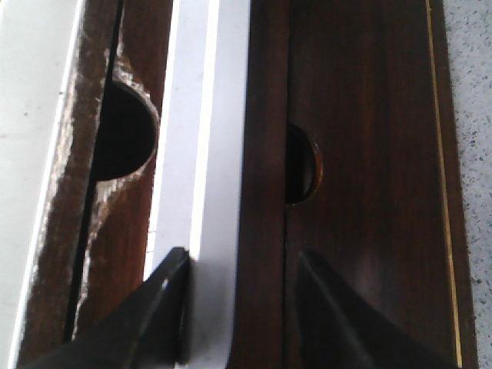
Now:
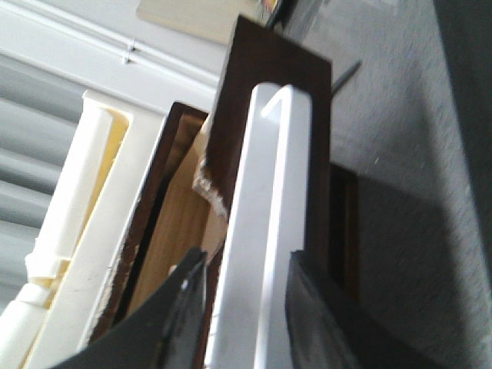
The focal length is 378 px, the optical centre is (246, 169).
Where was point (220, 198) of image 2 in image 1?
moved
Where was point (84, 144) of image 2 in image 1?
out of view
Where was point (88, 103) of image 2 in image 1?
out of view
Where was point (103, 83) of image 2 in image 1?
out of view
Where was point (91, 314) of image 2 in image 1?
[40, 175]
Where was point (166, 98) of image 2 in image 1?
out of view
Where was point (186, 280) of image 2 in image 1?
on the gripper
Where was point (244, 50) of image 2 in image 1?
out of view
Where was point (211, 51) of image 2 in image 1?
out of view
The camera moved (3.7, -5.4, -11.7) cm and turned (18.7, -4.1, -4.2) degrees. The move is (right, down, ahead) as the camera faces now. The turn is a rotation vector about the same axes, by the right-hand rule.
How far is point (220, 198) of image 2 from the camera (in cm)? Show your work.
Match in image 1: it moved, so can't triangulate
Depth ≈ 18.0 cm
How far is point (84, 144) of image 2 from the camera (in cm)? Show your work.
Match in image 1: out of view, so can't triangulate
Depth ≈ 31.2 cm
